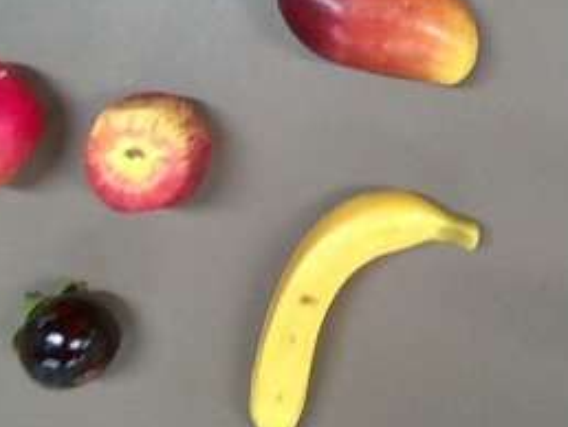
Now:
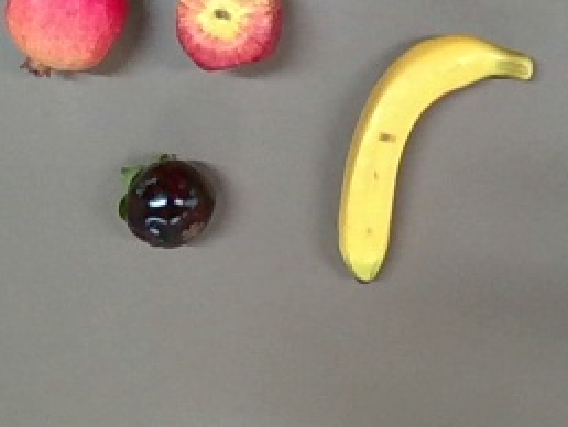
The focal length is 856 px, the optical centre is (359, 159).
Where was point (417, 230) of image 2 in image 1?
[340, 391]
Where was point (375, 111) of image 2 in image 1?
[298, 269]
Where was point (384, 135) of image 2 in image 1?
[305, 297]
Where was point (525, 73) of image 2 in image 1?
[469, 242]
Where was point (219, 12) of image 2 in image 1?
[131, 151]
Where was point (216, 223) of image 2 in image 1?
[124, 360]
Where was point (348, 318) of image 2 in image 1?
out of view
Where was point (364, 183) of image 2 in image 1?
[279, 346]
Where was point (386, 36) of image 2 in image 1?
[324, 180]
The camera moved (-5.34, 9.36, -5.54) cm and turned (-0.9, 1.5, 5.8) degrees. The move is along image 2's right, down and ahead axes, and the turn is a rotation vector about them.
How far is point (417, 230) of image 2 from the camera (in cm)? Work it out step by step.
Match in image 1: (340, 391)
Lens distortion: small
With the camera's turn undone = (340, 391) rotated by (0.9, -1.5, -5.8) degrees = (341, 379)
Disparity in y = 379 - 230 = 149 px
Pixels from centre = 379 - 159 = 220 px
Depth = (focal length * move down - pixels from centre * move ahead) / disparity = (856 * 9.36 - 220 * (-5.54)) / 149 = (8012.16 - (-1218.8)) / 149 = 9230.96 / 149 = 62.0 cm
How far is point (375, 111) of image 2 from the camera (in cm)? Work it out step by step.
Match in image 1: (298, 269)
Lens distortion: small
With the camera's turn undone = (298, 269) rotated by (0.9, -1.5, -5.8) degrees = (286, 262)
Disparity in y = 262 - 111 = 151 px
Pixels from centre = 262 - 159 = 103 px
Depth = (focal length * move down - pixels from centre * move ahead) / disparity = (856 * 9.36 - 103 * (-5.54)) / 151 = (8012.16 - (-570.62)) / 151 = 8582.78 / 151 = 56.8 cm
